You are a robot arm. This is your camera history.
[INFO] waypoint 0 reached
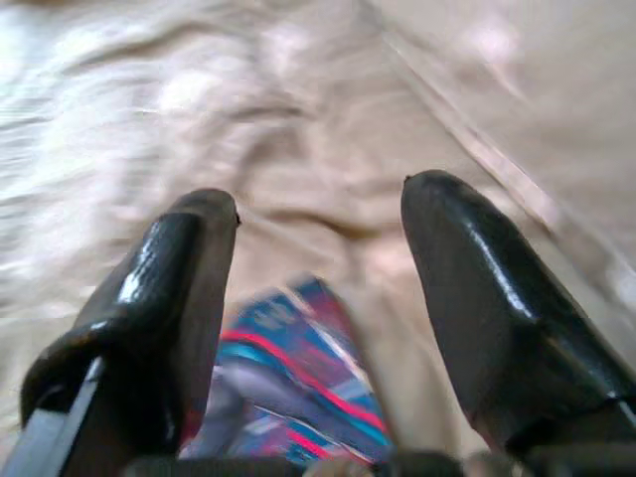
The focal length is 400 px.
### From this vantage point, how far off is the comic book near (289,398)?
21.7 centimetres.

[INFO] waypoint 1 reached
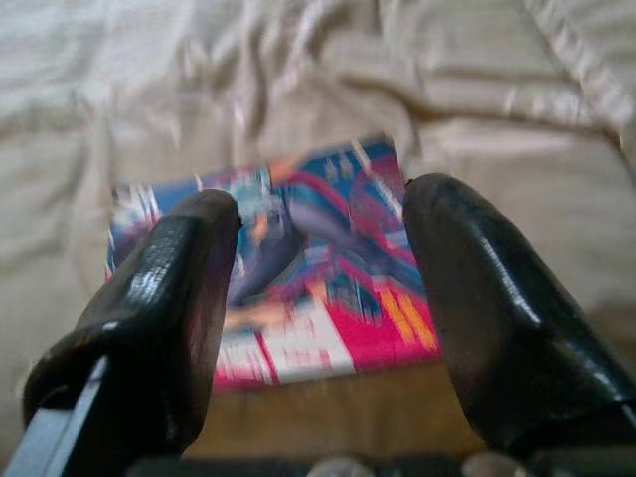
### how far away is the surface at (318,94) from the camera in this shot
31.4 centimetres.

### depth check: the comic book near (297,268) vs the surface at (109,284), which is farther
The comic book near (297,268).

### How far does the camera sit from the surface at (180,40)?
36.6 centimetres.

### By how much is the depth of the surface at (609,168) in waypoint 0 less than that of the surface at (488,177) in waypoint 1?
6.2 centimetres.

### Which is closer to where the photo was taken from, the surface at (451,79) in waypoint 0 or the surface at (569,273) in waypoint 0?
The surface at (569,273) in waypoint 0.

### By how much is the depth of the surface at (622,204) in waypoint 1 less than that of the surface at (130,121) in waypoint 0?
19.4 centimetres.

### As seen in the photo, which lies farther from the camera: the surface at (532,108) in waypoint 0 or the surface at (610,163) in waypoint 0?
The surface at (532,108) in waypoint 0.

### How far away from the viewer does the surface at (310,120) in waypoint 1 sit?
30.5 centimetres.

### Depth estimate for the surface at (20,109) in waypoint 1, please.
36.3 centimetres.

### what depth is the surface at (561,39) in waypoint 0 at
23.0 centimetres.

